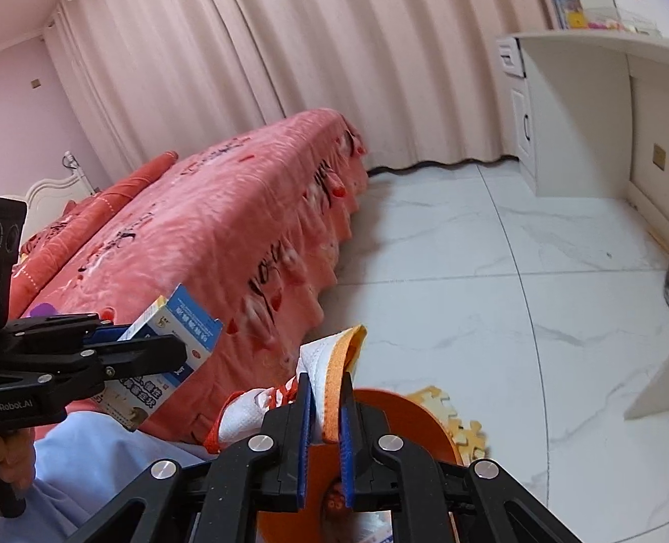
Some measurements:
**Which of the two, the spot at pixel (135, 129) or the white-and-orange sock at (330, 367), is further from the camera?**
The spot at pixel (135, 129)

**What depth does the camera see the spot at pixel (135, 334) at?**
Approximately 13.5 centimetres

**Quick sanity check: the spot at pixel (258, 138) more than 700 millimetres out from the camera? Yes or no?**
Yes

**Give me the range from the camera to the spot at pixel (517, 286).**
Approximately 83.7 centimetres

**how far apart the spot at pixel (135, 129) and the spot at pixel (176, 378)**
Approximately 241.1 centimetres

